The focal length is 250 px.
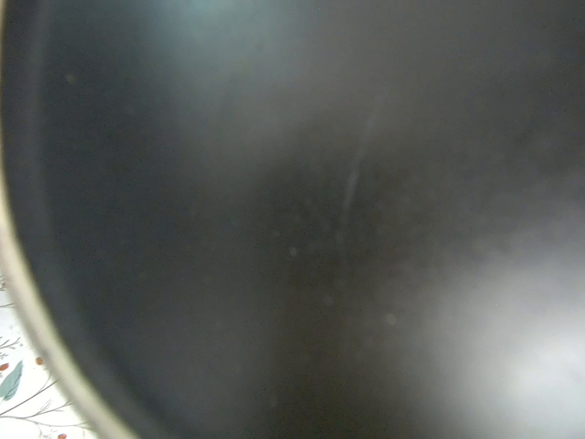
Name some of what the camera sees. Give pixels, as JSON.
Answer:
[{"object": "black mug", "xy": [267, 228]}]

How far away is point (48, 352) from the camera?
0.165ft

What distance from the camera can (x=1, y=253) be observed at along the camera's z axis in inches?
2.22

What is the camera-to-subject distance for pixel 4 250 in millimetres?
56

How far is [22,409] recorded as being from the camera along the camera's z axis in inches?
8.76

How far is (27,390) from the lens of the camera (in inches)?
8.92
